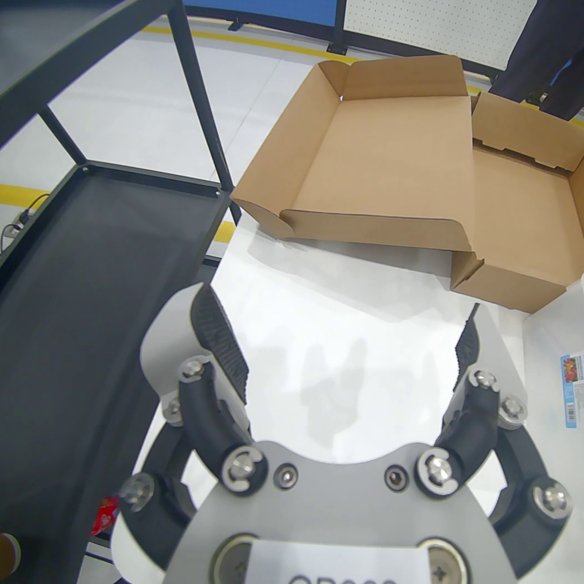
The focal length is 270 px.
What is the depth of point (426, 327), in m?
0.283
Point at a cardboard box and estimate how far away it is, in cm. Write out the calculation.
Position in the image: (366, 157)
Endpoints: (265, 140), (472, 154)
Apparent span = √((472 − 265)² + (154 − 140)²) = 207 px
Real span ≈ 24.5 cm
Depth = focal length × real span / apparent span = 270 × 24.5 / 207 = 32.0 cm
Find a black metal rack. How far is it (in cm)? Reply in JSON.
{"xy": [68, 307], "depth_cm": 42.9}
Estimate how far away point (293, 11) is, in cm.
143.7
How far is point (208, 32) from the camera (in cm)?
155.4
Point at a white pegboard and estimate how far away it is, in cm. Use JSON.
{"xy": [481, 31], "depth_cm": 130.8}
